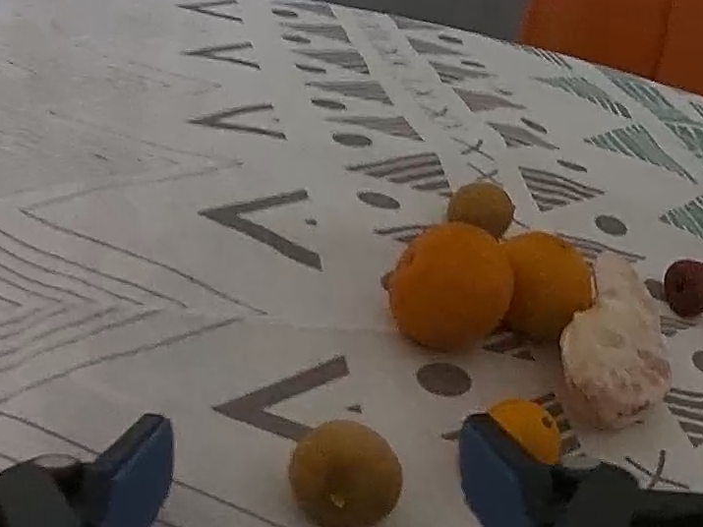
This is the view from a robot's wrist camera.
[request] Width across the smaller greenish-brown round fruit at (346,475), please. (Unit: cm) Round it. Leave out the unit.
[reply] 3
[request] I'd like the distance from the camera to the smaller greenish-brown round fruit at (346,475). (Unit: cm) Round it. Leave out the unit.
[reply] 17
